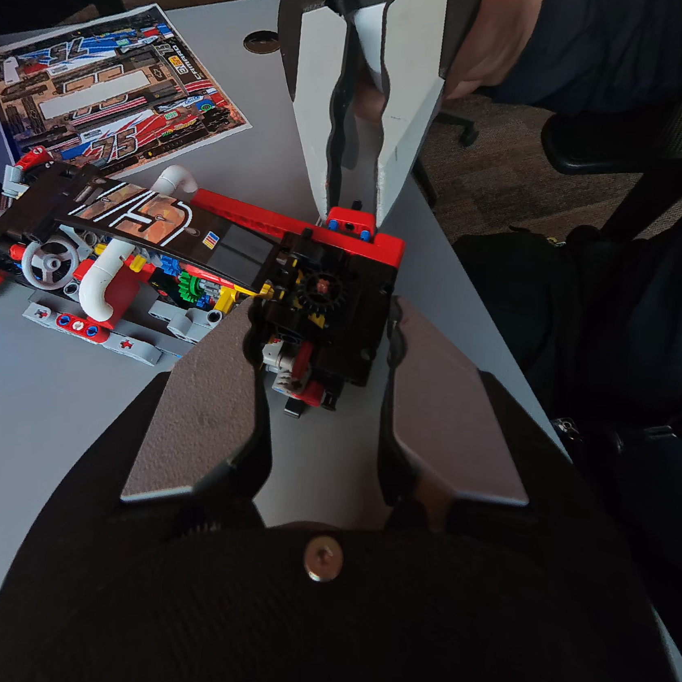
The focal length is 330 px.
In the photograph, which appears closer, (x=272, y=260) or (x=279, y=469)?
(x=272, y=260)

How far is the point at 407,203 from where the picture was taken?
21.9 cm

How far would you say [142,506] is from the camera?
6.0 cm

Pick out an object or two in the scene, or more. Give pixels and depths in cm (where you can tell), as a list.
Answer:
- sticker sheet (105,87): 24.7 cm
- brick-built model car (139,252)
- table (0,404): 15.8 cm
- curved black printed panel (135,218): 12.4 cm
- long red beam (257,216): 15.0 cm
- white bent tube (99,273): 12.1 cm

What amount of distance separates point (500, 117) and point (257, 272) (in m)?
1.574

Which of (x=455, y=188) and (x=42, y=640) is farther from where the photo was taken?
(x=455, y=188)

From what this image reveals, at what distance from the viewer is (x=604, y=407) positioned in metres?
0.257

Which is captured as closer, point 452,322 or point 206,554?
point 206,554

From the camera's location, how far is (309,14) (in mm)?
150

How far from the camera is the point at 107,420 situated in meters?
0.158

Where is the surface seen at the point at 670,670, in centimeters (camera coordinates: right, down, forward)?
(4.3, 4.3, 4.7)

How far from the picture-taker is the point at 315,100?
5.99 inches

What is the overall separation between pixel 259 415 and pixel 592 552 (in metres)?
0.066

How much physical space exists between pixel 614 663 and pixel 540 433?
39 millimetres

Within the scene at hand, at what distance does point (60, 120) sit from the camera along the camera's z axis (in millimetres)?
231

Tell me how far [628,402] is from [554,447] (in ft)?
0.741

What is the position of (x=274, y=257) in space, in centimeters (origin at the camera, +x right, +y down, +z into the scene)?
(-2.7, -3.3, 12.7)

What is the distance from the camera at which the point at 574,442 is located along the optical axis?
0.275 metres
